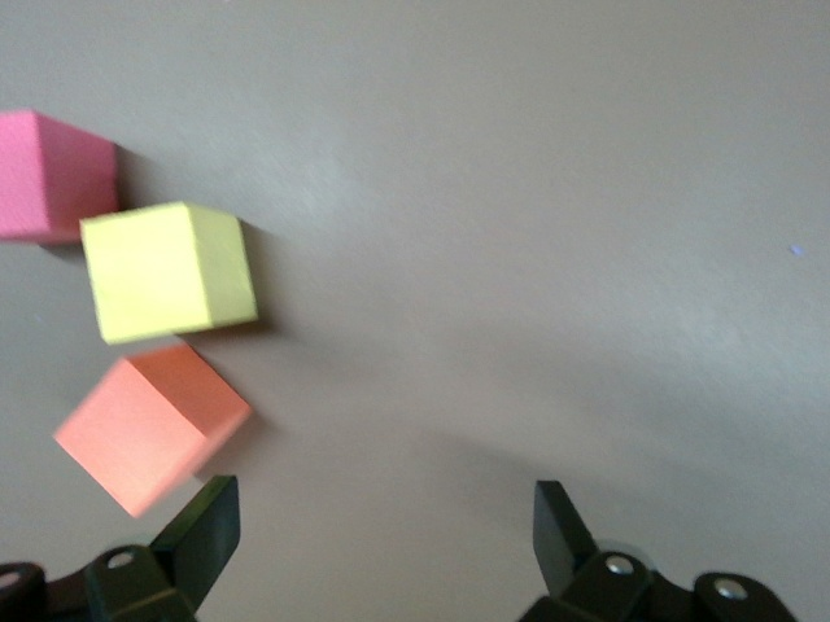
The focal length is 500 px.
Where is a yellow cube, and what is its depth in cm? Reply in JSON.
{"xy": [169, 264], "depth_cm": 25.2}
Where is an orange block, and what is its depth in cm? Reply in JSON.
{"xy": [162, 411], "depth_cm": 25.9}
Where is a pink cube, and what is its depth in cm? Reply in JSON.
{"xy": [56, 165], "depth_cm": 26.7}
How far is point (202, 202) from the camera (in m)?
0.308
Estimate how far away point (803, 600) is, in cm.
29.7
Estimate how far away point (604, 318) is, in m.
0.293
